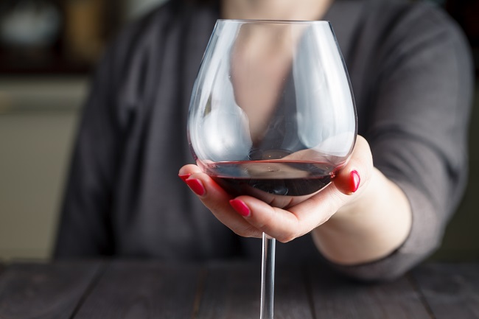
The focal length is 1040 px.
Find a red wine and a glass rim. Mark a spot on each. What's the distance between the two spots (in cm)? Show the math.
Red wine: at (272, 176), depth ≈ 65.5 cm
Glass rim: at (277, 20), depth ≈ 63.3 cm
Difference across the image ≈ 9.5 cm
Depth difference = 65.5 - 63.3 = 2.2 cm
Straight-line distance = sqrt(difference across the image^2 + depth difference^2) = sqrt(9.5^2 + 2.2^2) = 9.8 cm
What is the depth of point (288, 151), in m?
0.670
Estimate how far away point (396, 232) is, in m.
0.900
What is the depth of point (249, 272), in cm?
92.9
